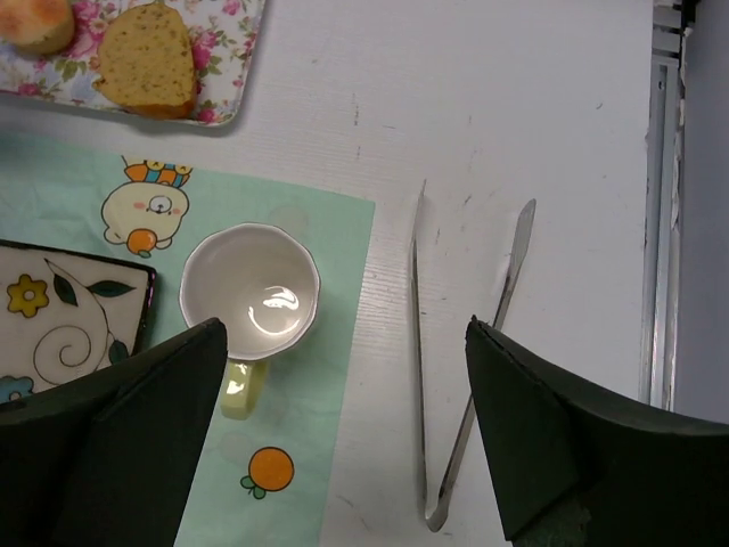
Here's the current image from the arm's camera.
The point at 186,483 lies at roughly 117 millimetres from the camera.
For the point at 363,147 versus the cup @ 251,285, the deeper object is the point at 363,147.
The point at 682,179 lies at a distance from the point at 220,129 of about 441 millimetres.
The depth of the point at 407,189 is 400 millimetres.
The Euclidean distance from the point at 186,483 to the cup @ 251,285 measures 163 millimetres.
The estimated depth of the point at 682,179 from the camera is 427 millimetres.
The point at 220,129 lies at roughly 402 millimetres from the camera.
